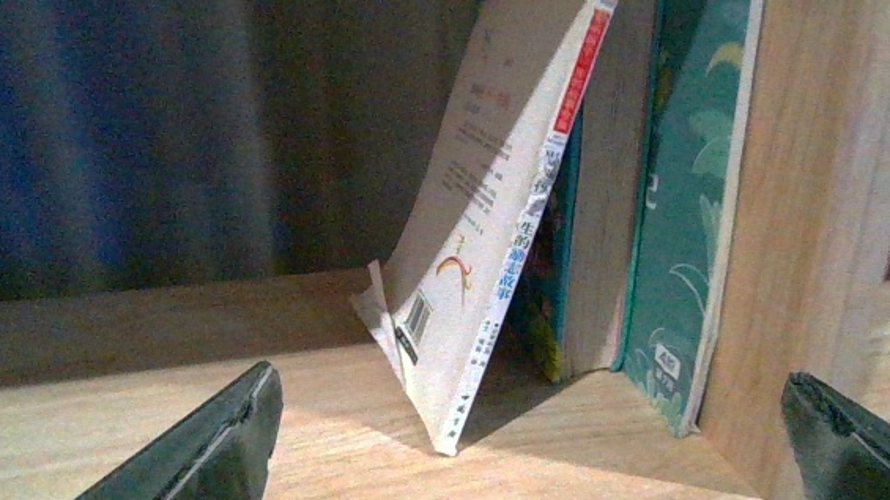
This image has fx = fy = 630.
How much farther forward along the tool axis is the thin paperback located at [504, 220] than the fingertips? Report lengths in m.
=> ~0.151 m.
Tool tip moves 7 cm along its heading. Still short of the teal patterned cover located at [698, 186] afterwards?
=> Yes.
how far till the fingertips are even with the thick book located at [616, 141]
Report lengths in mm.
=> ~199 mm.
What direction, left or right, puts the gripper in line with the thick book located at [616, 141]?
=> Right.
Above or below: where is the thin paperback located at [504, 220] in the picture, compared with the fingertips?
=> Above.
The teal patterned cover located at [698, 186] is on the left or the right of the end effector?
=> Right.
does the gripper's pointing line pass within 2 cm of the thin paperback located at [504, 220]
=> No.
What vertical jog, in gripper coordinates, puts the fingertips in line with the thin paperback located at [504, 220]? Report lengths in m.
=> 0.045 m down.
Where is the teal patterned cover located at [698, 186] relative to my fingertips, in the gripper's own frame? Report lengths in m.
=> 0.084 m right; 0.034 m down; 0.161 m forward.
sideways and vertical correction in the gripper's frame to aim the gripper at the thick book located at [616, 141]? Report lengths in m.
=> 0.057 m right; 0.028 m down.
